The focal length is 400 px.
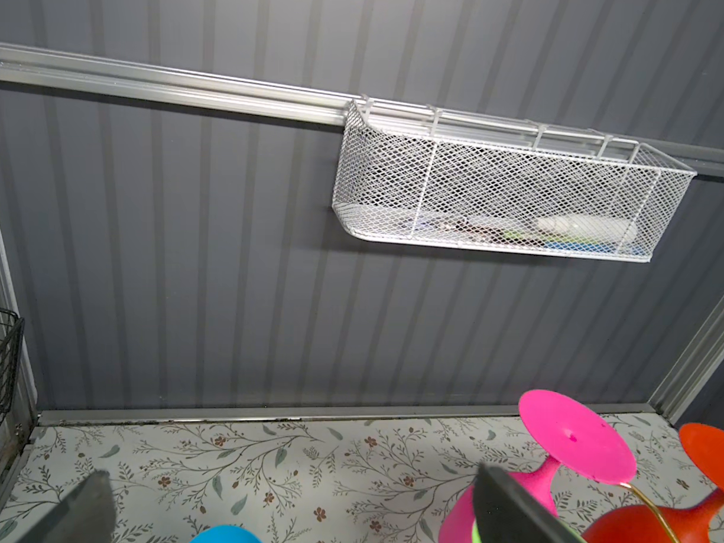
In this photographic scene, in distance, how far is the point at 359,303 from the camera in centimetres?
63.0

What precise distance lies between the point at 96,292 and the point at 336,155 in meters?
0.372

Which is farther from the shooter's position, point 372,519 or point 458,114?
point 372,519

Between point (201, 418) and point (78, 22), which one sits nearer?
point (78, 22)

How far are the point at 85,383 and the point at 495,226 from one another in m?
0.618

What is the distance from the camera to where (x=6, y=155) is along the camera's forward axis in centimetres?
39.0

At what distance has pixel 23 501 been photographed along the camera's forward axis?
43.1 cm

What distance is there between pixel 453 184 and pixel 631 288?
51.5cm

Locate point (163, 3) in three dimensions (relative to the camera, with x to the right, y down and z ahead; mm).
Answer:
(-206, -260, 378)

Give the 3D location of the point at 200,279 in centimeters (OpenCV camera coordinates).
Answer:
(-23.0, 1.1, 53.3)

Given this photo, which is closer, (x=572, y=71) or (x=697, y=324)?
(x=572, y=71)

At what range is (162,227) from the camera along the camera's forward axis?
482mm

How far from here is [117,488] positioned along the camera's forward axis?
0.479m

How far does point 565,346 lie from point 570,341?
1.1 cm

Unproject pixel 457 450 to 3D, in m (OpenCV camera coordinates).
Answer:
(0.148, 0.272, 0.688)

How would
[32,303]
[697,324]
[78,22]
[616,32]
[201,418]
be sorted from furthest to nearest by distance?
1. [697,324]
2. [201,418]
3. [616,32]
4. [32,303]
5. [78,22]

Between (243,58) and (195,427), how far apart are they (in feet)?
1.616

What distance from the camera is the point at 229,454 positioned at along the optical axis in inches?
22.18

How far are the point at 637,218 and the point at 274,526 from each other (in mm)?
560

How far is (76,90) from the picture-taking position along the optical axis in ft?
1.207

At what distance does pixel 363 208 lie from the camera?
1.382ft

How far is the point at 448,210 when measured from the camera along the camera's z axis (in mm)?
438

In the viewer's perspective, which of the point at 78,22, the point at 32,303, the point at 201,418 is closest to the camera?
the point at 78,22
